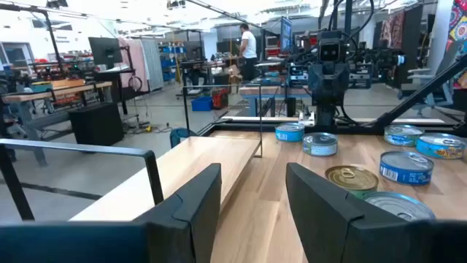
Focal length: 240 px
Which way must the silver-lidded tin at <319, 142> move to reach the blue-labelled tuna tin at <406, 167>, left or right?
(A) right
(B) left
A
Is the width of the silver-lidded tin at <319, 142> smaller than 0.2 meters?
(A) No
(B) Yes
B
